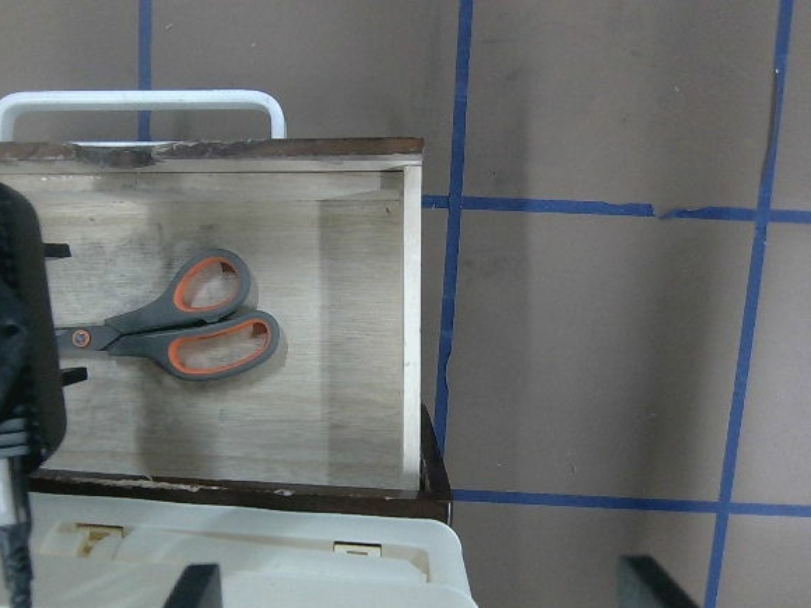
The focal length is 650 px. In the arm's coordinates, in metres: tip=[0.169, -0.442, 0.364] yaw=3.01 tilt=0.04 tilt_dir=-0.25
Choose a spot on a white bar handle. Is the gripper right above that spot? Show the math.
White bar handle: at (10, 105)
Going straight down, the gripper lands at: (402, 409)
Offset right in the picture ≈ -0.241 m
Offset up in the picture ≈ 0.183 m
Picture right, in the arm's axes = (cos(yaw), sin(yaw)) = (cos(3.01), sin(3.01)) = (-0.991, 0.131)
Picture up, in the arm's axes = (-sin(yaw), cos(yaw)) = (-0.131, -0.991)
Move = offset right * picture right + offset up * picture up = -0.241 * (-0.991, 0.131) + 0.183 * (-0.131, -0.991) = (0.215, -0.213) m
Target = tip + move = (0.169, -0.442) + (0.215, -0.213) = (0.384, -0.655) m
Distance to move = sqrt(0.215^2 + (-0.213)^2) = 0.303 m
Lined up (within 0.02 m)? 0.303 >= 0.02, so no
